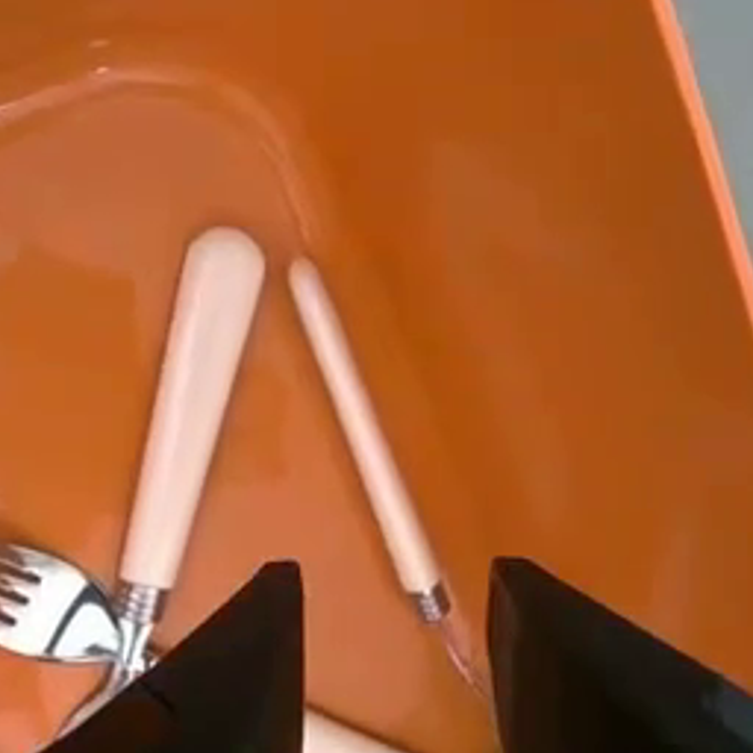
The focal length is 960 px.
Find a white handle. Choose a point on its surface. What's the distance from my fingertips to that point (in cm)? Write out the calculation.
Where the fingertips would meet: at (406, 591), depth ≈ 10.9 cm
White handle: at (222, 275), depth ≈ 22.5 cm
Ahead = object depth - fingertip depth = 22.5 - 10.9 = 11.6 cm
Right of the fingertips ≈ -3.2 cm
Down from the fingertips ≈ -5.5 cm
Total distance = √(ahead² + right² + down²) = √(11.6² + (-3.2)² + (-5.5)²) = 13.2 cm
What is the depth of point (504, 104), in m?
0.156
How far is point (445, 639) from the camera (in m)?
0.252
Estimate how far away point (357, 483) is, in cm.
24.3
